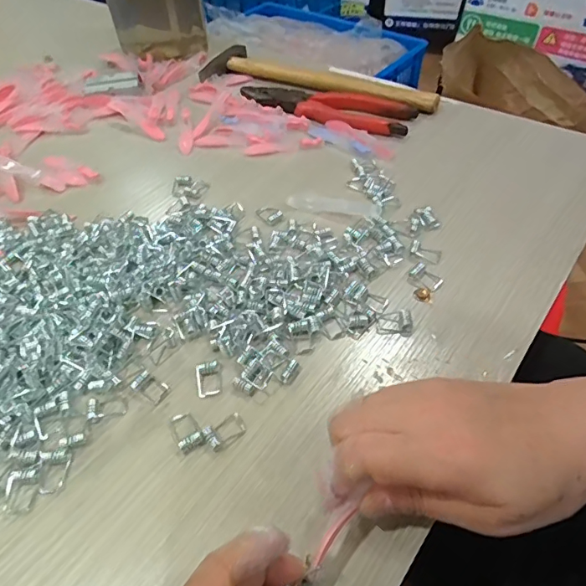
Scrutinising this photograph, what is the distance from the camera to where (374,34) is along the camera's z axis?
1472 mm

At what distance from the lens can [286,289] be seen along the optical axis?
336 millimetres

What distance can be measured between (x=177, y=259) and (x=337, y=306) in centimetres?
12.8

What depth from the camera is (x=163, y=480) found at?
26.0 centimetres

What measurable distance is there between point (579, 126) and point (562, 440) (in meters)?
0.964

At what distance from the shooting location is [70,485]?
262 mm

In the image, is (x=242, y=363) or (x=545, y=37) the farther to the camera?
(x=545, y=37)

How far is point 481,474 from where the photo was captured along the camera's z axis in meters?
0.190

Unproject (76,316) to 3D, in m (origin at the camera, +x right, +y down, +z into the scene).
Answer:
(-0.148, 0.016, 0.323)

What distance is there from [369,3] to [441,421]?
8.470 feet

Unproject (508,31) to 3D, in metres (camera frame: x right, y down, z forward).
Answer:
(0.750, -0.911, 1.642)

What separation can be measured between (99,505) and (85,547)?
21mm

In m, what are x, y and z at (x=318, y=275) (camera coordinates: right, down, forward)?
(0.018, -0.013, 0.339)

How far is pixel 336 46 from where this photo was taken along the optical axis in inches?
59.70

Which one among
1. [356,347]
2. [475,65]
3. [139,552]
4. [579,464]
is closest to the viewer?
[579,464]

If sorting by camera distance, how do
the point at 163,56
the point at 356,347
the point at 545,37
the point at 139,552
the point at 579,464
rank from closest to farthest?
the point at 579,464, the point at 139,552, the point at 356,347, the point at 163,56, the point at 545,37

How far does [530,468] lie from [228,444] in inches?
6.08

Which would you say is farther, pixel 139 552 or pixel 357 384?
pixel 357 384

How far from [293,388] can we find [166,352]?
0.293 ft

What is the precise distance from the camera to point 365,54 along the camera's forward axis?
148.5 cm

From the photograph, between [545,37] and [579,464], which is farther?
[545,37]

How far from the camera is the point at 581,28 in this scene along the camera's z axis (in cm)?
148.9

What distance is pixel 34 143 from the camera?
50.2 cm
